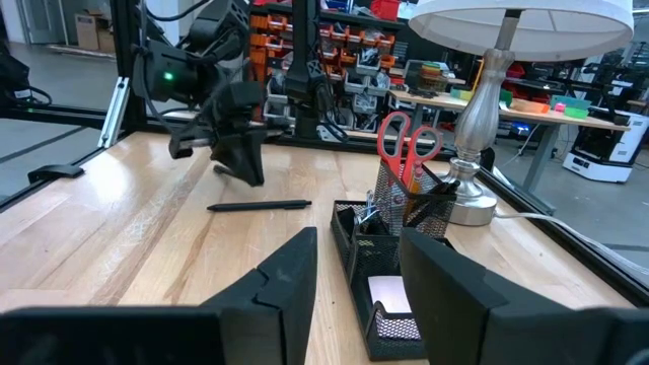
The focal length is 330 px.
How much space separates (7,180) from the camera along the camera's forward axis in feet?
6.741

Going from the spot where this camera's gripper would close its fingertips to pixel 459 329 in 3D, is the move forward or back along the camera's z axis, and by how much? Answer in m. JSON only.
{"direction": "back", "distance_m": 0.042}

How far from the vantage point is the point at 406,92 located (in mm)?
2376

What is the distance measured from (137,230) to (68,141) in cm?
311.2

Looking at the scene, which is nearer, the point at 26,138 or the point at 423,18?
the point at 423,18

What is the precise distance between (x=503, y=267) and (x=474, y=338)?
1.299ft

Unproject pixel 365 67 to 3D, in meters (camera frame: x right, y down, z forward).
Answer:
(0.256, -0.748, 2.104)

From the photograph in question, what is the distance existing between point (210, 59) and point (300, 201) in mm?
237

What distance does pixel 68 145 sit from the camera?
268.6 centimetres

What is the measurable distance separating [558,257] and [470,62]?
3.682 meters

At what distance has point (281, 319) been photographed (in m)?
0.058

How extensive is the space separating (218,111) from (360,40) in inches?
72.72

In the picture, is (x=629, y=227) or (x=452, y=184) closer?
(x=452, y=184)

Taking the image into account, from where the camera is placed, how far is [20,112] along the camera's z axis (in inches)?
25.73

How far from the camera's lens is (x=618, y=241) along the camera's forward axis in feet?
7.587

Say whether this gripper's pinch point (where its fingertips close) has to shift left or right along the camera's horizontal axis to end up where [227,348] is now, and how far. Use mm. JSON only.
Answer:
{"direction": "left", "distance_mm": 21}

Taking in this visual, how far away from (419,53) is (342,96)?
164.2 cm

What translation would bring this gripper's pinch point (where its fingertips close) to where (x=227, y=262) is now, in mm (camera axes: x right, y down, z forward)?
(-114, 64, 237)

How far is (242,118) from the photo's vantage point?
474 mm

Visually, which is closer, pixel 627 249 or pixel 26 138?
pixel 627 249

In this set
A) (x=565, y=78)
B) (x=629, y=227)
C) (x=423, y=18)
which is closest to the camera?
(x=423, y=18)

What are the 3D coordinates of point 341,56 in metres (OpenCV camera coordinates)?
(0.101, -0.829, 2.128)

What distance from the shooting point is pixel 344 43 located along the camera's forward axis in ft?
6.913

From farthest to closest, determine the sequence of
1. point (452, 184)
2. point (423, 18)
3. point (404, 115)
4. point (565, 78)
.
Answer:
point (565, 78)
point (423, 18)
point (404, 115)
point (452, 184)

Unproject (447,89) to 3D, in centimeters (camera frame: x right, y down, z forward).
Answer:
(104.6, -80.8, 280.5)

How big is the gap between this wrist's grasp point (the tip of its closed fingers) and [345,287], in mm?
241

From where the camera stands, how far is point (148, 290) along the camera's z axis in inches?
11.63
